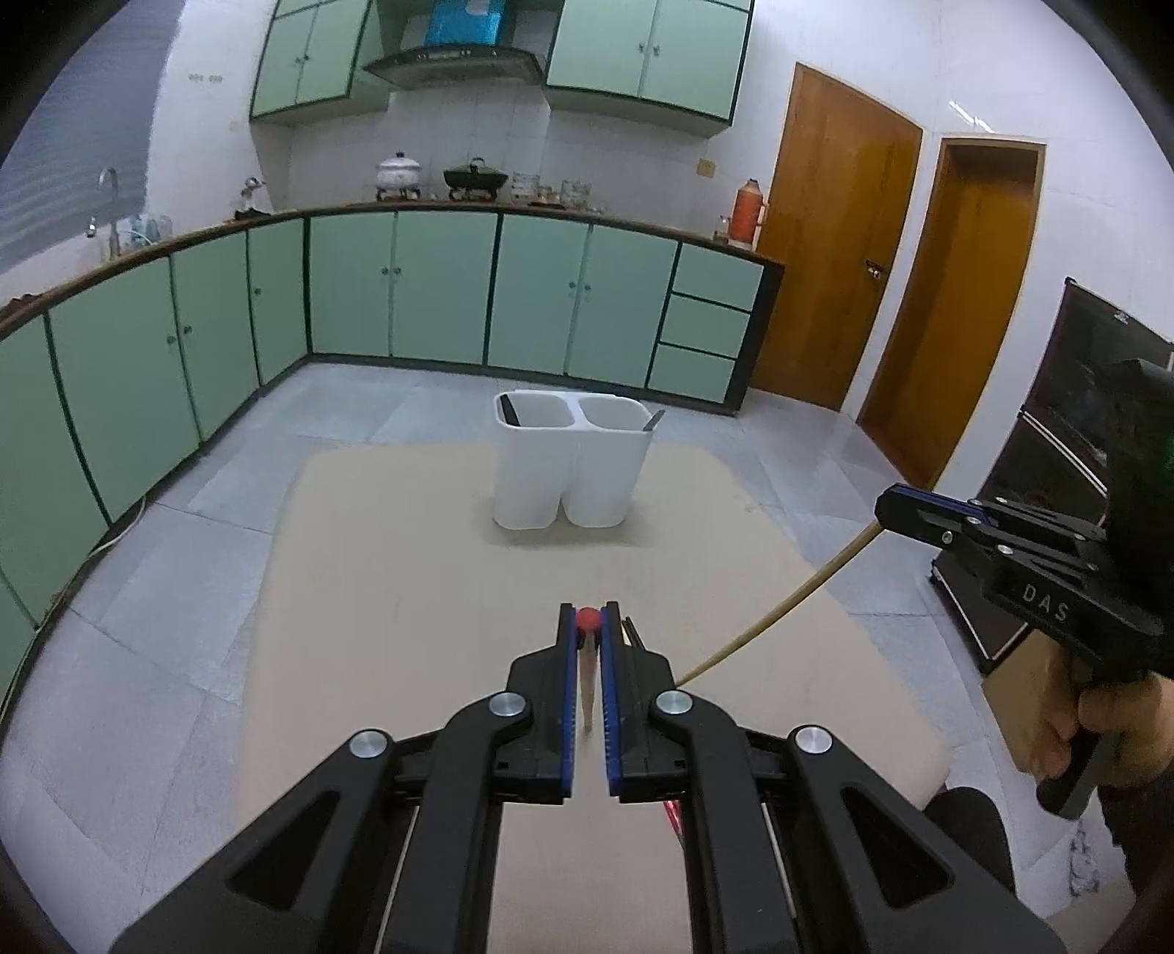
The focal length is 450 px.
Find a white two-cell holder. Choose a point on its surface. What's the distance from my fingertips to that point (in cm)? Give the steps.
Where the fingertips would meet: at (585, 617), depth ≈ 13.1 cm
White two-cell holder: at (536, 455), depth ≈ 39.4 cm
Ahead = object depth - fingertip depth = 39.4 - 13.1 = 26.3 cm
Right of the fingertips ≈ -4.4 cm
Down from the fingertips ≈ -7.4 cm
Distance = sqrt(ahead^2 + right^2 + down^2) = sqrt(26.3^2 + (-4.4)^2 + (-7.4)^2) = 27.7 cm
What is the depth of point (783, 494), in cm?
158.4
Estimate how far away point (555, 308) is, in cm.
177.3
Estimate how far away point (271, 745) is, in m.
0.223
